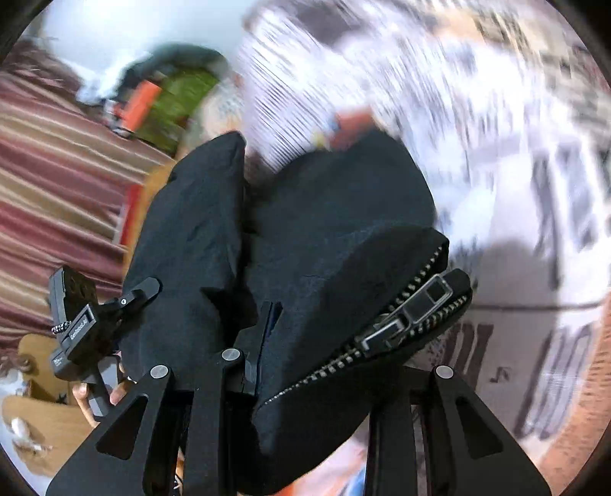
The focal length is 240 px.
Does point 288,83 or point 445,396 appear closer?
point 445,396

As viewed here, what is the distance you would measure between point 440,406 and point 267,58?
286 millimetres

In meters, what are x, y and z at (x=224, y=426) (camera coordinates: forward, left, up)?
(0.050, 0.021, -0.049)

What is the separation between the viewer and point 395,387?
6.3cm

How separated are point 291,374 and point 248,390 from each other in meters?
0.02

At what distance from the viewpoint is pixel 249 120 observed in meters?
0.23

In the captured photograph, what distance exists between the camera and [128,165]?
3.655 feet

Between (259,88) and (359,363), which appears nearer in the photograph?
(359,363)

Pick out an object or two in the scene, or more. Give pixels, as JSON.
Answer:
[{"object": "metal zipper", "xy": [409, 316]}, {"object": "printed bedsheet", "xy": [534, 190]}]

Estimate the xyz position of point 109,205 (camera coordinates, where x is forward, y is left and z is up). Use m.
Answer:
(1.061, 1.145, 0.285)

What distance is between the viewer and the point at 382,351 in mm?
61

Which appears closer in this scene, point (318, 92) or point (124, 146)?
point (318, 92)

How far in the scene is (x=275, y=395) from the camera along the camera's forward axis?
0.06 m

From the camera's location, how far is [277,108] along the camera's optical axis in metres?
0.20

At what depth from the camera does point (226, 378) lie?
0.233 feet

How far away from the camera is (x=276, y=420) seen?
0.06 meters

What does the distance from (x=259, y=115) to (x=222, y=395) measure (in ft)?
0.80

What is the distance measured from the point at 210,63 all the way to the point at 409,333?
1.54 m
